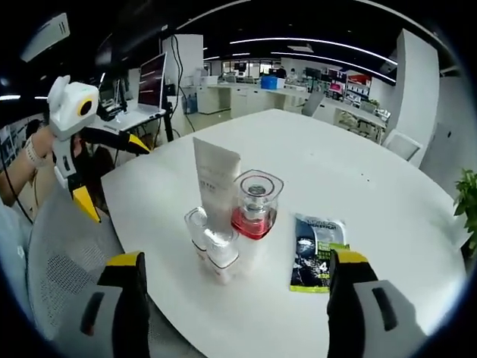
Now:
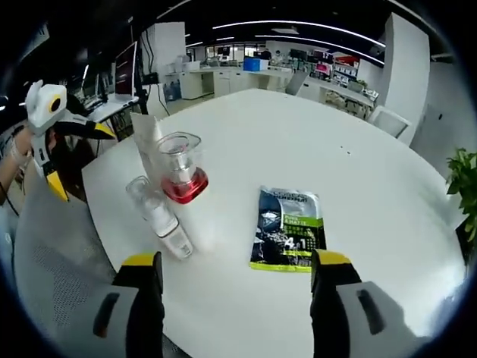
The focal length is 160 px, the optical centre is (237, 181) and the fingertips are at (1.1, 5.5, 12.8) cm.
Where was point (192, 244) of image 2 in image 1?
[240, 271]
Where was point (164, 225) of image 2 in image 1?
[228, 258]
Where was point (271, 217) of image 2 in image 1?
[307, 244]
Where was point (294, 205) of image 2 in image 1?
[326, 232]
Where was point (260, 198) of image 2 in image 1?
[296, 226]
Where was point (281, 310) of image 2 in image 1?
[315, 326]
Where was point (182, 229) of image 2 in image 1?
[239, 259]
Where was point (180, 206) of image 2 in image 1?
[250, 241]
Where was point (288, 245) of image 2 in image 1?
[322, 269]
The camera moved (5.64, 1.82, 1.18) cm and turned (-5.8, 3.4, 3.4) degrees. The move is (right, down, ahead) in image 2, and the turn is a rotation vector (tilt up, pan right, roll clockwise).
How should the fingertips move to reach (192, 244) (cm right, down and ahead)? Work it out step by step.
In image 1: (240, 271)
Lens distortion: too large to triangulate
Depth ≈ 19.6 cm
Right of the camera ≈ -6.0 cm
Down from the camera ≈ 8.4 cm
Offset = (right, down, depth) − fingertips = (-6.0, 8.4, 19.6) − (1.1, 5.5, 12.8) = (-7.1, 2.9, 6.8) cm
Between the fingers? no
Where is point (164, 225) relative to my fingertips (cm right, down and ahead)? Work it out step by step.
In image 1: (228, 258)
Lens distortion: too large to triangulate
Depth ≈ 13.8 cm
Right of the camera ≈ -6.9 cm
Down from the camera ≈ 4.2 cm
Offset = (right, down, depth) − fingertips = (-6.9, 4.2, 13.8) − (1.1, 5.5, 12.8) = (-8.0, -1.3, 1.0) cm
Between the fingers? no
